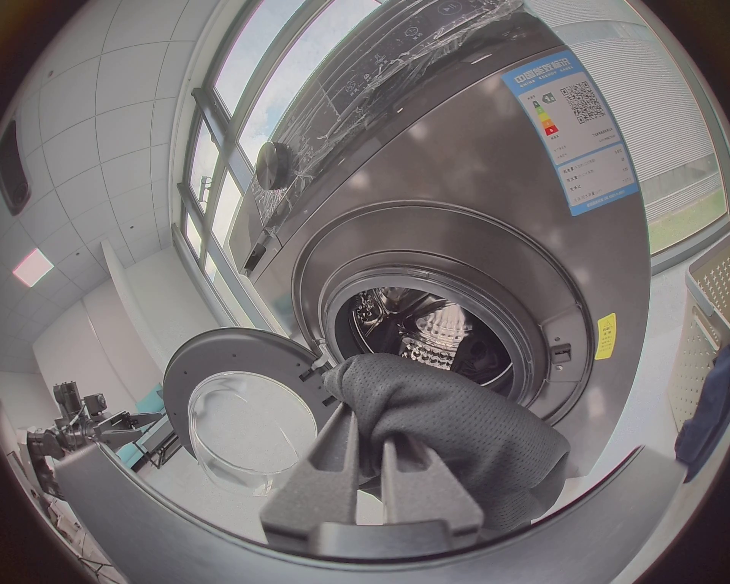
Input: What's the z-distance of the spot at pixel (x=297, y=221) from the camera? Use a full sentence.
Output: In camera coordinates, the spot at pixel (x=297, y=221) has a depth of 23.9 cm.
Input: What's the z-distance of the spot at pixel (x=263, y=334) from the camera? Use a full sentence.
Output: In camera coordinates, the spot at pixel (x=263, y=334) has a depth of 36.0 cm.
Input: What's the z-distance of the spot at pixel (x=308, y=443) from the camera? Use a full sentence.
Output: In camera coordinates, the spot at pixel (x=308, y=443) has a depth of 37.5 cm.
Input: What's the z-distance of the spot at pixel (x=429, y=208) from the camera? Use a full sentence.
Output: In camera coordinates, the spot at pixel (x=429, y=208) has a depth of 15.7 cm.
